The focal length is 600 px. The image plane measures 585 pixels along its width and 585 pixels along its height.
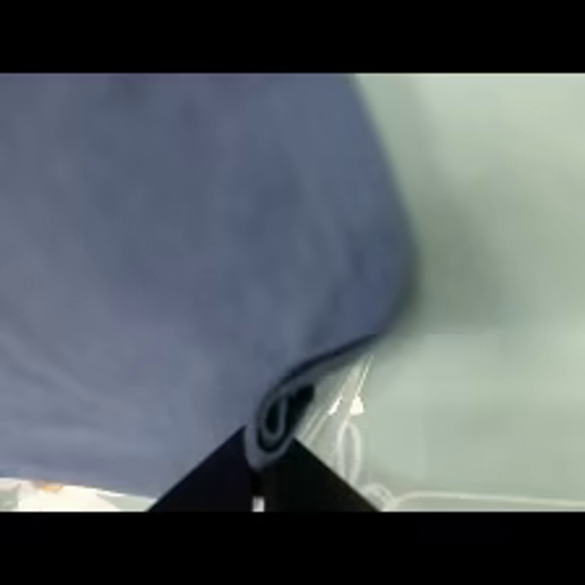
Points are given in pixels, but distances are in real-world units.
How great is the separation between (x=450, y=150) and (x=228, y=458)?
9.8 cm

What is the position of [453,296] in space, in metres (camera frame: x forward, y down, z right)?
(0.171, -0.008, 0.057)

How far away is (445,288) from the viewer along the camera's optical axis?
171 millimetres

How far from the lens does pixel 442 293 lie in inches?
6.79

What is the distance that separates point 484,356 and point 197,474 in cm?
8.9

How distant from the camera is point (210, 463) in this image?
0.157 m

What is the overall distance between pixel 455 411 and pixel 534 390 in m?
0.025

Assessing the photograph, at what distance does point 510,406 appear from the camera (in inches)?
6.98

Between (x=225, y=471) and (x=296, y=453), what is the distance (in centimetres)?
2.4

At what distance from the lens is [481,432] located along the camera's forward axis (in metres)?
0.186

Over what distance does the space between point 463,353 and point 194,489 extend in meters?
0.090

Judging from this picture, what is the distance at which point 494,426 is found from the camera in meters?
0.183

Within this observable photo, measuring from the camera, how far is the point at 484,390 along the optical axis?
0.179 metres

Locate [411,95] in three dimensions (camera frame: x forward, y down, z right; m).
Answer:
(0.150, -0.057, 0.039)

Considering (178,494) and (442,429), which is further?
(442,429)

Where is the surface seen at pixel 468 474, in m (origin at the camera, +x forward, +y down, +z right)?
(0.196, 0.049, 0.070)

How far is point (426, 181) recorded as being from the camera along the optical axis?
0.158 m

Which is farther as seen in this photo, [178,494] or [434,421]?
[434,421]

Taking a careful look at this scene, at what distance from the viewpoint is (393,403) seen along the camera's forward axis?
19.9cm
